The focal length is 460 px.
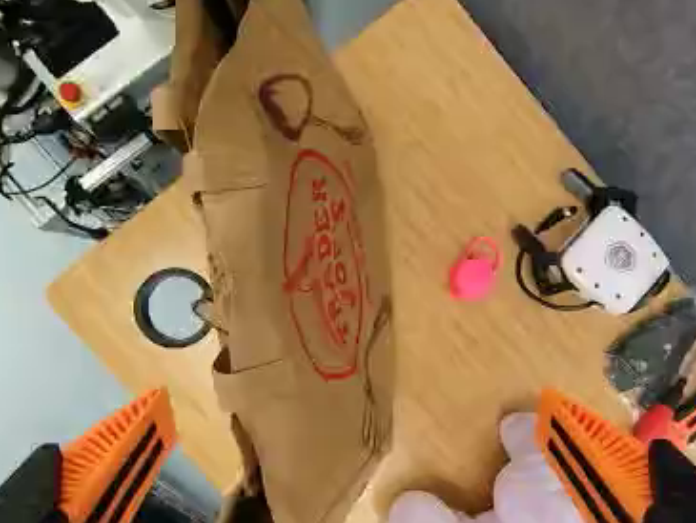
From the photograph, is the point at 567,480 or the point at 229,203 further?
the point at 229,203

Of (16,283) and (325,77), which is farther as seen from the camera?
(16,283)

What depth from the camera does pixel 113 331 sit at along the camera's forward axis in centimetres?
52.4

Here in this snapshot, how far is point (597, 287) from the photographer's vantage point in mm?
511

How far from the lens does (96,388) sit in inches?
45.98

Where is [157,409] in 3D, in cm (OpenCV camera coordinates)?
(-6.9, 5.3, 16.2)

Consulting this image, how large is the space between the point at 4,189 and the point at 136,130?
25.7 cm

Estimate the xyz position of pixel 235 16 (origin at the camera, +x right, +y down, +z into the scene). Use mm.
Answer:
(-54, -117, 231)

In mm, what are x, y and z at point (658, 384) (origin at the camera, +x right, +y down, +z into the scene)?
(390, 155, 551)

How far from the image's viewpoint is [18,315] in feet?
3.800

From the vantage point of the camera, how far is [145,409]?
0.511ft

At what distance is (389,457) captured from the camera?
0.533 meters

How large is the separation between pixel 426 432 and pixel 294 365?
1.094ft

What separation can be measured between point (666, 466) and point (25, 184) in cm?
139.1

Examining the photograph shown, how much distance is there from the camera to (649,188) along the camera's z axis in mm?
564

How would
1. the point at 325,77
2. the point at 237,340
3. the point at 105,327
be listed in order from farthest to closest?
the point at 105,327 → the point at 325,77 → the point at 237,340

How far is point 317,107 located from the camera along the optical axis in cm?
35.2

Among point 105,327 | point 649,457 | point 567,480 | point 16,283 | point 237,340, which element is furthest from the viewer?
point 16,283

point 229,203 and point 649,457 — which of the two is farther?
point 229,203

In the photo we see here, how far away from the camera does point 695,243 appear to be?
558mm

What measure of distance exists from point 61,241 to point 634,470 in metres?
1.340

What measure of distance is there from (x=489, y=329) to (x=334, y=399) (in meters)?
0.304

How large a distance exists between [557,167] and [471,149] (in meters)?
0.112
